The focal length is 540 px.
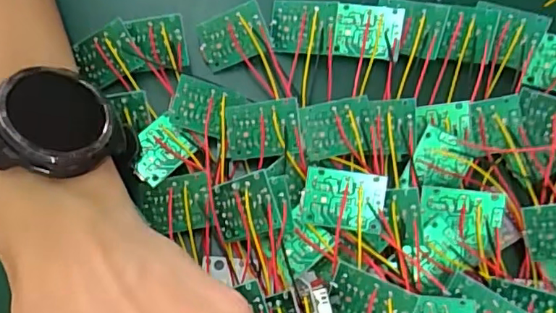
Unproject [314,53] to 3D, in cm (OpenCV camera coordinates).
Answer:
(1.8, -5.3, 28.0)

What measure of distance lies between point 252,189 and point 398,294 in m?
0.074

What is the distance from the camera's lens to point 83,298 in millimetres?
184

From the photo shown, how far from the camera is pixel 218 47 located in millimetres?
281

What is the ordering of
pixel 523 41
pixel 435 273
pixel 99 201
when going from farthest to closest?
pixel 523 41, pixel 435 273, pixel 99 201

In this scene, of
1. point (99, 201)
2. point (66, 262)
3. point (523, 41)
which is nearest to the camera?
point (66, 262)

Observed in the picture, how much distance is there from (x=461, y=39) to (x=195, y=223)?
0.161m

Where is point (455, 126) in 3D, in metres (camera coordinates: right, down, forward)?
(0.083, -0.014, 0.262)

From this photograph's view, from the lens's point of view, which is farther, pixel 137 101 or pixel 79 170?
pixel 137 101

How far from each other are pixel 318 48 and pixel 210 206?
0.323 ft

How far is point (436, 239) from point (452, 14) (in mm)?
114

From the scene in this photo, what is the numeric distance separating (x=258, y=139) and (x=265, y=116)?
0.44 inches

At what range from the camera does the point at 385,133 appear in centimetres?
26.4

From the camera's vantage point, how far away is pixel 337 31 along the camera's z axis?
280 mm

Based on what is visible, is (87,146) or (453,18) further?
(453,18)

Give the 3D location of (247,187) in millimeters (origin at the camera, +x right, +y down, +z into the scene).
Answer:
(-13, 14, 235)

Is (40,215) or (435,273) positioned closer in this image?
(40,215)

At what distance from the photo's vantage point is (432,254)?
0.244 m

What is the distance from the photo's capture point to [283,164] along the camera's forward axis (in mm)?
254

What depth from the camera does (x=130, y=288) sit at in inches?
7.49

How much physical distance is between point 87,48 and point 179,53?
0.047 meters

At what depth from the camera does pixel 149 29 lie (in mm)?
274

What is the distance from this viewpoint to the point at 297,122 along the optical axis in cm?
25.4
